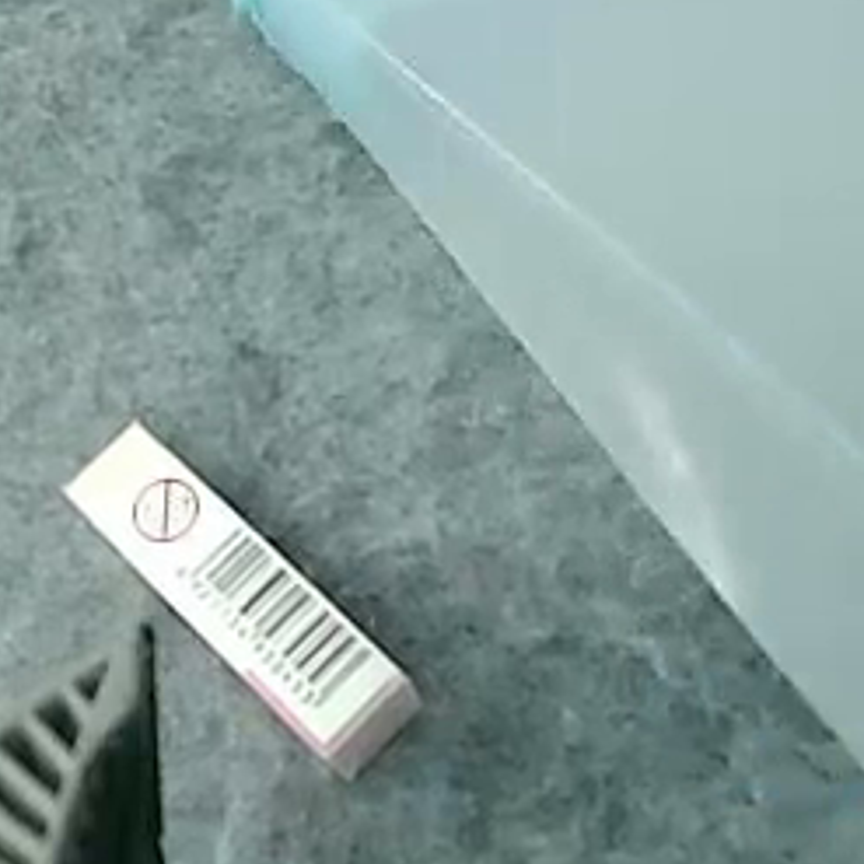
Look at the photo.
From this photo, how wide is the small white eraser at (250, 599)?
1.7 centimetres.
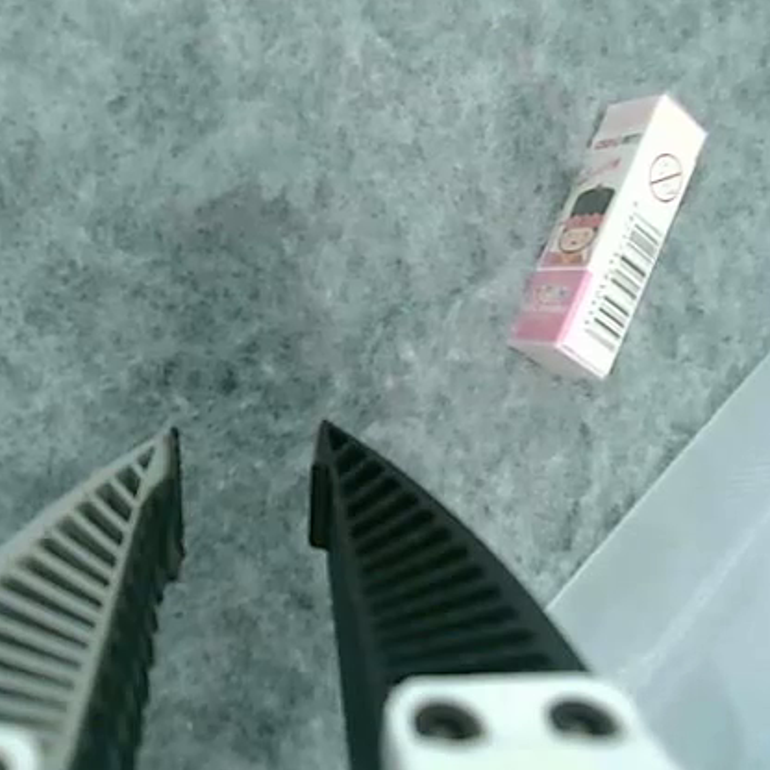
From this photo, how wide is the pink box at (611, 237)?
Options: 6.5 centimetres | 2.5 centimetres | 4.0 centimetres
2.5 centimetres
